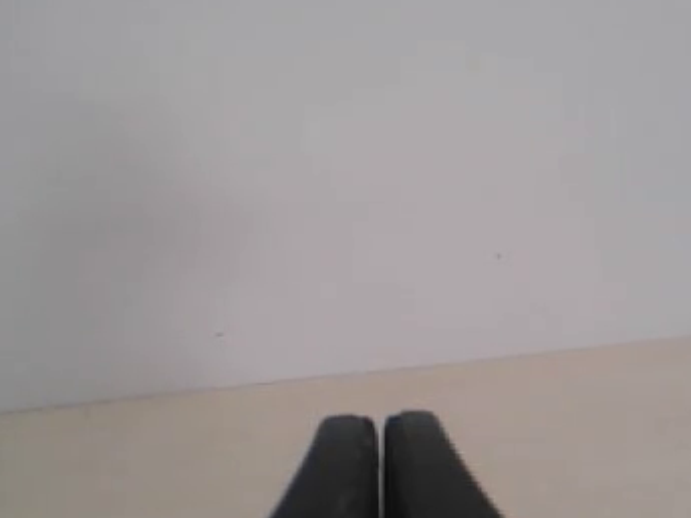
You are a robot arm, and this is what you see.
how far apart the spot at pixel (x=39, y=105) and the spot at pixel (x=264, y=236)
(Unit: millimetres) -> 169 mm
Work out how far the spot at pixel (x=639, y=408) is from the camera's viewpoint. (Unit: millimetres) -> 625 mm
does the camera sit more than 300 mm from the spot at pixel (x=264, y=236) -> yes
Checking: how far is the spot at pixel (x=460, y=373) from my camera right now in millimetres? -> 700 mm
Find the depth of the spot at pixel (x=238, y=190). (Unit: millimetres) -> 665 mm
What's the camera's distance to the spot at pixel (x=39, y=105) in millimetres? -> 642 mm
What depth would a depth sensor at the camera report for the spot at pixel (x=522, y=422) in millimetres? -> 626 mm
